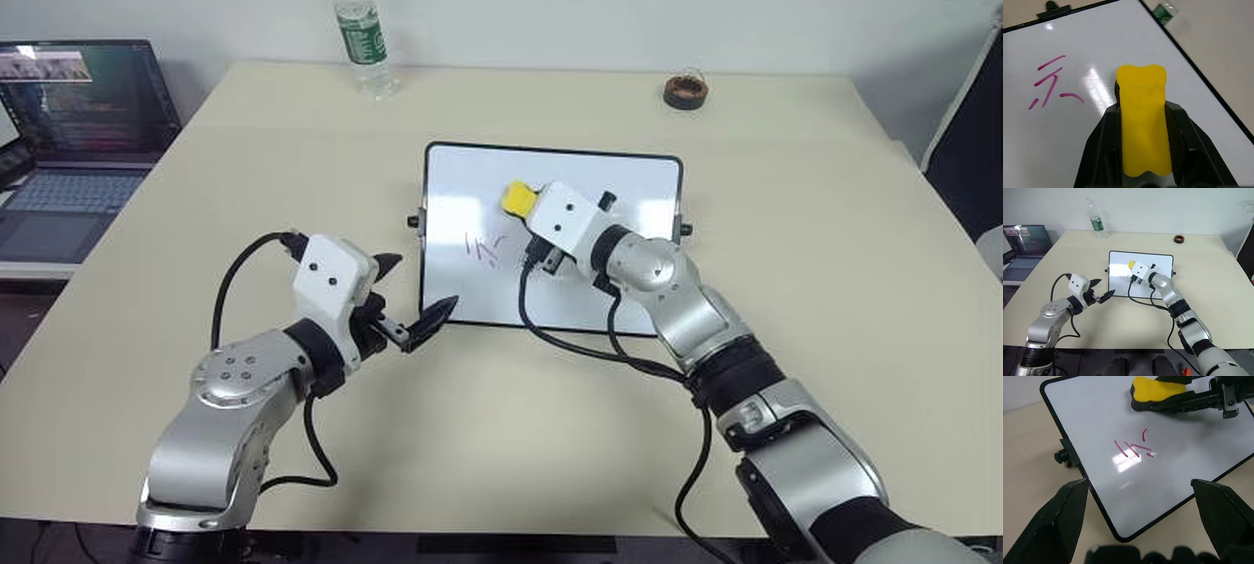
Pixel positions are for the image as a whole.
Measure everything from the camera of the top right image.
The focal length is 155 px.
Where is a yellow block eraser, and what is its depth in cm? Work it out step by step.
Location: (1143, 125)
Opposite edges: (1141, 66), (1146, 171)
Apparent span = √((1146 − 1141)² + (171 − 66)²) = 105 px
Real span ≈ 6.1 cm
Depth = focal length × real span ÷ apparent span = 155 × 6.1 ÷ 105 = 9.0 cm
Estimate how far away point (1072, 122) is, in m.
0.103
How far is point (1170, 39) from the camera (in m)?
0.145
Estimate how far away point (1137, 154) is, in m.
0.079
